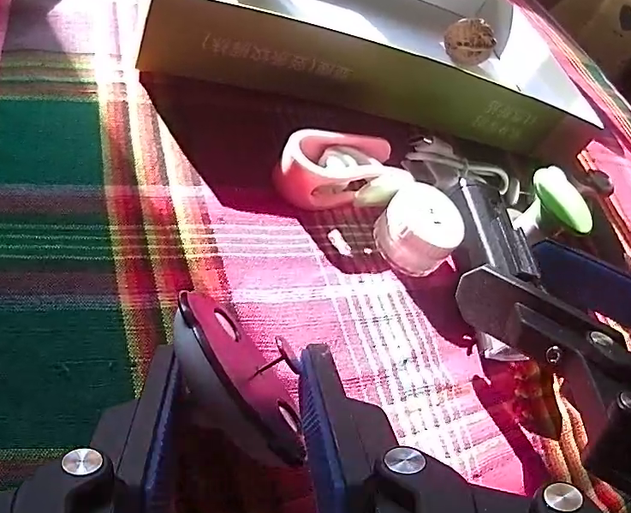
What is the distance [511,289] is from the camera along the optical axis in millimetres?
147

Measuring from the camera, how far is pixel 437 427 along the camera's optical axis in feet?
0.493

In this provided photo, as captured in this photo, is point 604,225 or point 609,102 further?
point 609,102

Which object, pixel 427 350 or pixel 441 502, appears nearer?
pixel 441 502

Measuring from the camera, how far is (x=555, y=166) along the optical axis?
0.272 meters

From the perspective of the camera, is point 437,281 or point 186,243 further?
point 437,281

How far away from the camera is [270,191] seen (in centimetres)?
17.3

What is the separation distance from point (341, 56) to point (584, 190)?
0.141m

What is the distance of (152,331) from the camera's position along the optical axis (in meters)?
0.129

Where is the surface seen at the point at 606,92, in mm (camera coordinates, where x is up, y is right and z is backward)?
(149, 283, -432)

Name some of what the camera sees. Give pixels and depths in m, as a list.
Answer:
- dark round disc [232,381]: 0.102 m

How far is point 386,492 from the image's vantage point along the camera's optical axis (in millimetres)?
78

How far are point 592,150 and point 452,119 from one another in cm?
16.3

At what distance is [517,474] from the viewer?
153 millimetres

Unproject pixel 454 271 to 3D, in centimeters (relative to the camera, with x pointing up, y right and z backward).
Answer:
(-0.6, 5.1, -19.0)

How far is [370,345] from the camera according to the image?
0.157 m

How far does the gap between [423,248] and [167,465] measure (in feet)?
0.359

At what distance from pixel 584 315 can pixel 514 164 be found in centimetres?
14.1
